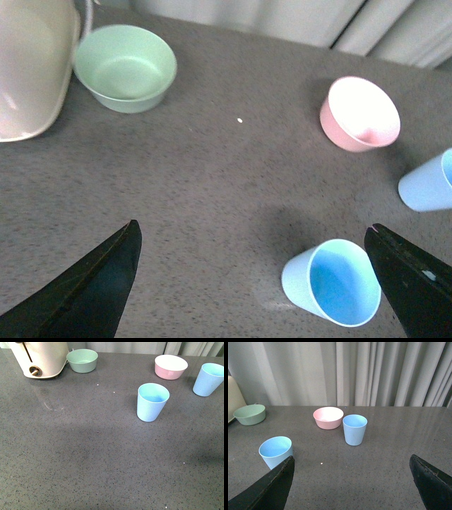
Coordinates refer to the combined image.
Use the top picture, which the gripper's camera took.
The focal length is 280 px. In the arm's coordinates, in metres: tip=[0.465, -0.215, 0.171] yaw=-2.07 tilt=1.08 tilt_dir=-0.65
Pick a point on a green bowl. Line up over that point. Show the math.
Green bowl: pixel (125, 67)
Going straight down, the gripper lands at: (168, 300)
Offset right in the picture: about -0.096 m
Offset up in the picture: about 0.284 m
Picture right, in the arm's axes = (cos(yaw), sin(yaw)) = (cos(-2.07), sin(-2.07)) = (-0.479, -0.878)
Picture up, in the arm's axes = (-sin(yaw), cos(yaw)) = (0.878, -0.479)
Move = offset right * picture right + offset up * picture up = -0.096 * (-0.479, -0.878) + 0.284 * (0.878, -0.479) = (0.295, -0.052) m
Target = tip + move = (0.465, -0.215) + (0.295, -0.052) = (0.760, -0.267) m
Length of the move = sqrt(0.295^2 + (-0.052)^2) = 0.300 m
Lined up before the move (within 0.02 m)? 0.300 >= 0.02, so no
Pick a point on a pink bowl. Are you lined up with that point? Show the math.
Pink bowl: pixel (360, 114)
Going straight down, the gripper lands at: (168, 300)
Offset right in the picture: about 0.261 m
Offset up in the picture: about 0.276 m
Picture right, in the arm's axes = (cos(yaw), sin(yaw)) = (cos(-2.07), sin(-2.07)) = (-0.479, -0.878)
Picture up, in the arm's axes = (-sin(yaw), cos(yaw)) = (0.878, -0.479)
Move = offset right * picture right + offset up * picture up = 0.261 * (-0.479, -0.878) + 0.276 * (0.878, -0.479) = (0.117, -0.361) m
Target = tip + move = (0.465, -0.215) + (0.117, -0.361) = (0.582, -0.576) m
Length of the move = sqrt(0.117^2 + (-0.361)^2) = 0.379 m
Lined up (within 0.02 m)? 0.379 >= 0.02, so no
